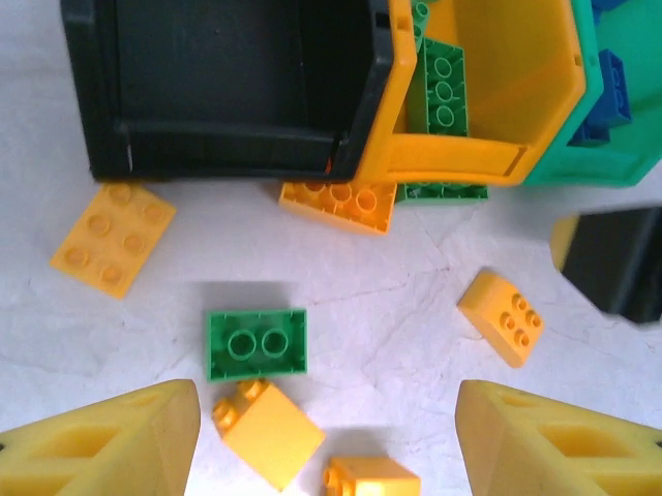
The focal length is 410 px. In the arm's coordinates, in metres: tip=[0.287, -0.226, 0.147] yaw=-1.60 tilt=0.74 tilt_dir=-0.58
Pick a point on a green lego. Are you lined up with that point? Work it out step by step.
Green lego: pixel (257, 345)
Going straight down, the gripper lands at: (227, 357)
Error right in the image ≈ 0.014 m
Error up in the image ≈ 0.005 m
Image right, in the arm's axes = (cos(yaw), sin(yaw)) = (cos(-1.60), sin(-1.60)) = (-0.029, -1.000)
Image up, in the arm's axes = (-sin(yaw), cos(yaw)) = (1.000, -0.029)
Move = error right * image right + error up * image up = 0.014 * (-0.029, -1.000) + 0.005 * (1.000, -0.029) = (0.005, -0.014) m
Goal = tip + move = (0.287, -0.226) + (0.005, -0.014) = (0.292, -0.240) m
Length of the move = sqrt(0.005^2 + (-0.014)^2) = 0.015 m
Lined up (within 0.02 m)? 0.015 < 0.02, so yes
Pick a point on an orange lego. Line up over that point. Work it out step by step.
Orange lego: pixel (267, 431)
Going straight down, the gripper lands at: (227, 357)
Error right in the image ≈ 0.015 m
Error up in the image ≈ -0.032 m
Image right, in the arm's axes = (cos(yaw), sin(yaw)) = (cos(-1.60), sin(-1.60)) = (-0.029, -1.000)
Image up, in the arm's axes = (-sin(yaw), cos(yaw)) = (1.000, -0.029)
Move = error right * image right + error up * image up = 0.015 * (-0.029, -1.000) + (-0.032) * (1.000, -0.029) = (-0.032, -0.014) m
Goal = tip + move = (0.287, -0.226) + (-0.032, -0.014) = (0.255, -0.240) m
Length of the move = sqrt((-0.032)^2 + (-0.014)^2) = 0.035 m
Lined up to begin with (within 0.02 m)? 0.035 >= 0.02, so no
